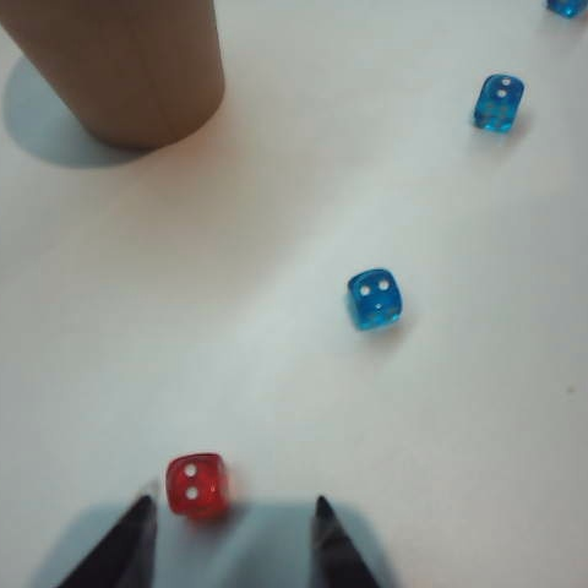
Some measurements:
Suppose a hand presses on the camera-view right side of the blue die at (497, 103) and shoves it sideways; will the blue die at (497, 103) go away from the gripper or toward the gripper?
toward the gripper
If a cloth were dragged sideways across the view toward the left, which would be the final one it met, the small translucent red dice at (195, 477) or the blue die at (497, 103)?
the small translucent red dice
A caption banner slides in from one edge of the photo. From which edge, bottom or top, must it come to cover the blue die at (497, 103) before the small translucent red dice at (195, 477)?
top
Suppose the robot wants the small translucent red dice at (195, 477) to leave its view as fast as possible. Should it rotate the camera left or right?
right
